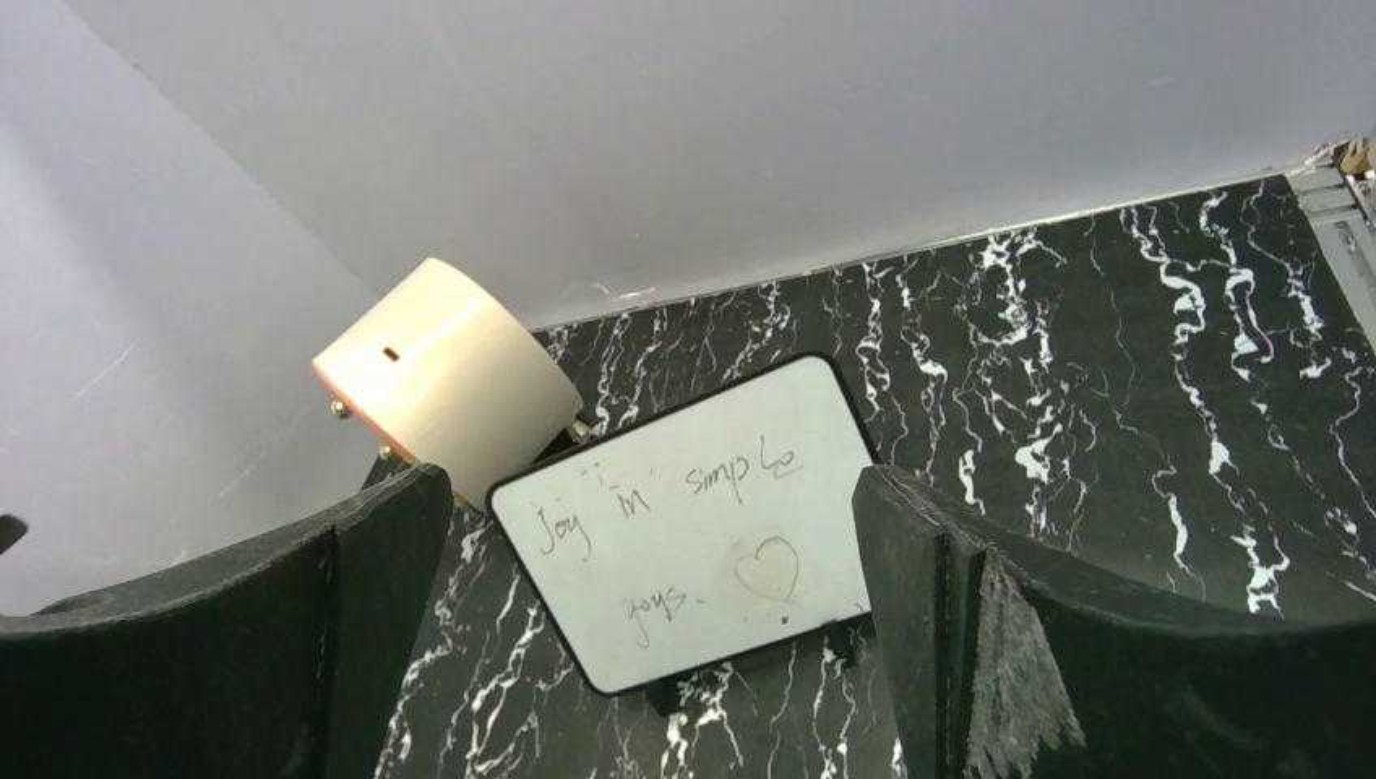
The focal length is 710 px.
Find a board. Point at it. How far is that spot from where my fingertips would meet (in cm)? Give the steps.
Where the fingertips would meet: at (649, 478), depth ≈ 14.9 cm
Board: at (680, 528), depth ≈ 53.8 cm
Forward = object depth - fingertip depth = 53.8 - 14.9 = 38.9 cm
Right of the fingertips ≈ 0.2 cm
Down from the fingertips ≈ 8.3 cm
Distance = sqrt(forward^2 + right^2 + down^2) = sqrt(38.9^2 + 0.2^2 + 8.3^2) = 39.8 cm
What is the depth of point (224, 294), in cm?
89.1
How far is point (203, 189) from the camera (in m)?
0.88
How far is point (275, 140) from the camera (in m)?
0.89
